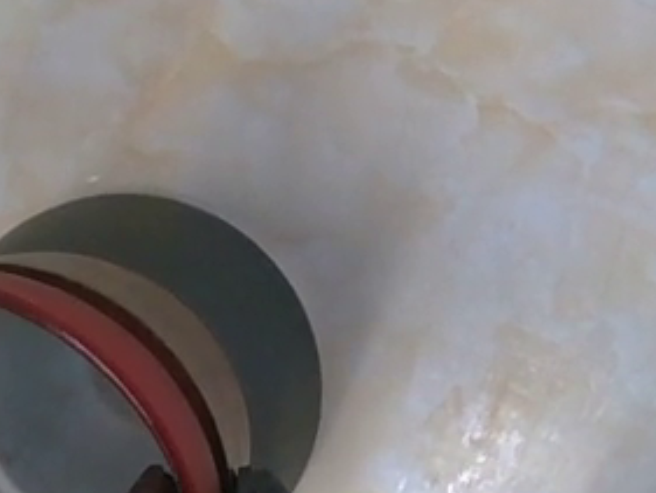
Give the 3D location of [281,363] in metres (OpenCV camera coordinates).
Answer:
(-0.011, 0.027, 0.234)

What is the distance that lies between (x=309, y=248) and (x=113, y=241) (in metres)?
0.046

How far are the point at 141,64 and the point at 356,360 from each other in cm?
8.6

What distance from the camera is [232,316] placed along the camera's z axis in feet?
0.756

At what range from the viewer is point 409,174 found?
0.787ft

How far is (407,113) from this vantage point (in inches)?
9.42

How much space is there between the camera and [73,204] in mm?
241

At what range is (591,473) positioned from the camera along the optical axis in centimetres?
24.2

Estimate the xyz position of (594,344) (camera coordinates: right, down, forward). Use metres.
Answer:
(0.062, 0.023, 0.241)

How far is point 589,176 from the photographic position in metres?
0.239

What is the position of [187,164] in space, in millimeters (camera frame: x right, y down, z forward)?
(-34, -19, 240)

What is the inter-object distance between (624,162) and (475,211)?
1.38 inches

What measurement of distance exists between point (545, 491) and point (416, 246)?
6.6 centimetres

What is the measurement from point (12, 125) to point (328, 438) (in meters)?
0.107

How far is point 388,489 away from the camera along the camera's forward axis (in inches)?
9.56

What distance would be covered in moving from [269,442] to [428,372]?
0.043 metres

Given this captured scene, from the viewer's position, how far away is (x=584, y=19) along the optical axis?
0.238 m

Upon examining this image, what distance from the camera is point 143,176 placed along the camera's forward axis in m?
0.240
